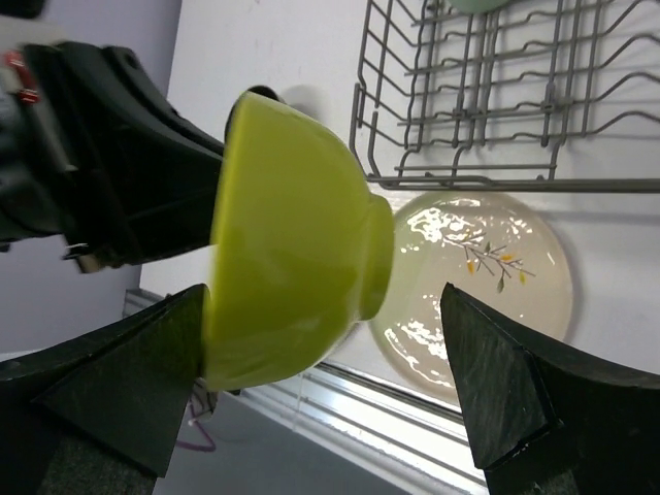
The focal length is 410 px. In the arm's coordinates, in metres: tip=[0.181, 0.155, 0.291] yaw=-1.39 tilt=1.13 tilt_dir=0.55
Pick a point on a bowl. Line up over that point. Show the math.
Bowl: at (303, 236)
Spot straight below the gripper: (526, 297)
Error right in the picture ~ 0.017 m, after correcting for the viewing angle (in raw pixels, the point is left of the landing spot)
Error up in the picture ~ 0.017 m
Picture right, in the arm's axes = (cos(yaw), sin(yaw)) = (cos(-1.39), sin(-1.39)) = (0.180, -0.984)
Picture up, in the arm's axes = (-sin(yaw), cos(yaw)) = (0.984, 0.180)
Move = error right * picture right + error up * picture up = 0.017 * (0.180, -0.984) + 0.017 * (0.984, 0.180) = (0.020, -0.014) m
Goal = tip + move = (0.181, 0.155) + (0.020, -0.014) = (0.201, 0.141) m
Distance to move = sqrt(0.020**2 + (-0.014)**2) = 0.024 m
Lined up to begin with (within 0.02 m)? 0.024 >= 0.02, so no
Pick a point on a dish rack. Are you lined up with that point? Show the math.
Dish rack: at (496, 100)
Spot straight below the gripper: (526, 297)
Error right in the picture ~ -0.016 m
Error up in the picture ~ 0.194 m
Picture right, in the arm's axes = (cos(yaw), sin(yaw)) = (cos(-1.39), sin(-1.39)) = (0.180, -0.984)
Picture up, in the arm's axes = (-sin(yaw), cos(yaw)) = (0.984, 0.180)
Move = error right * picture right + error up * picture up = -0.016 * (0.180, -0.984) + 0.194 * (0.984, 0.180) = (0.188, 0.051) m
Goal = tip + move = (0.181, 0.155) + (0.188, 0.051) = (0.369, 0.206) m
Distance to move = sqrt(0.188**2 + 0.051**2) = 0.195 m
Lined up (within 0.02 m)? 0.195 >= 0.02, so no
